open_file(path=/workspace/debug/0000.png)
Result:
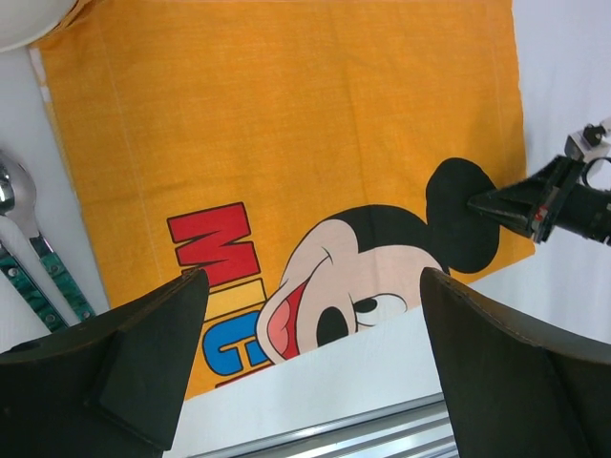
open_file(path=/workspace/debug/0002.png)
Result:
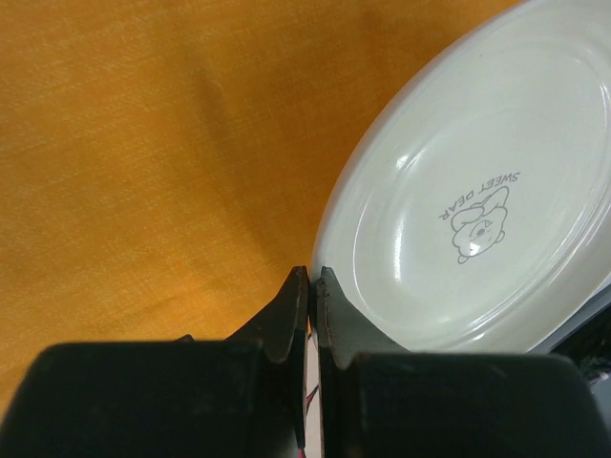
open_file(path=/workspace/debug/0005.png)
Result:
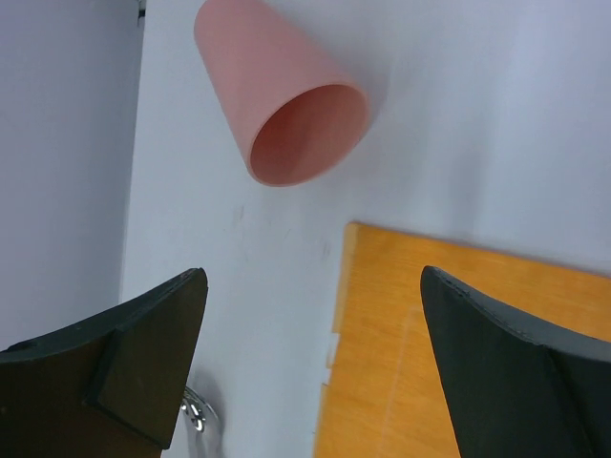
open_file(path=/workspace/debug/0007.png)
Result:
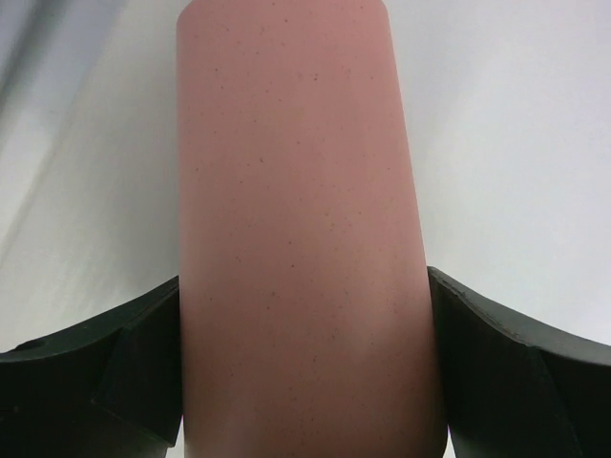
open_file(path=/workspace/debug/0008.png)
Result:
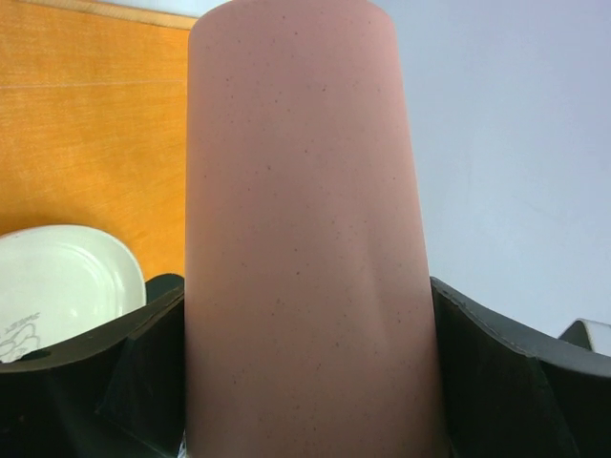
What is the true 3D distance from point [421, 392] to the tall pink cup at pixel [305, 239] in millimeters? 47
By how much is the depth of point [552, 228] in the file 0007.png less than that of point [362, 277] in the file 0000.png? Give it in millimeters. 259
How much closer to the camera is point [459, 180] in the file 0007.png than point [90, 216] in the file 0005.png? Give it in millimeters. 289
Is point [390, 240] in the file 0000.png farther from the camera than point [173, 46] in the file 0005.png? yes
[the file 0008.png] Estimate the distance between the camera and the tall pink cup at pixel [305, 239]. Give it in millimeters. 85
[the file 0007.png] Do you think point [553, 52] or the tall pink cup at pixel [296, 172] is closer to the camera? tall pink cup at pixel [296, 172]
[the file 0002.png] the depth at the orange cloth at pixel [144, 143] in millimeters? 160
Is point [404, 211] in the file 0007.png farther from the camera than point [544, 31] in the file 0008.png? no
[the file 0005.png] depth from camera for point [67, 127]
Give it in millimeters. 411
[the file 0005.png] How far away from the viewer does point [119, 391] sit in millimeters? 84
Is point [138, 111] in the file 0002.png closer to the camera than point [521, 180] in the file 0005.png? yes
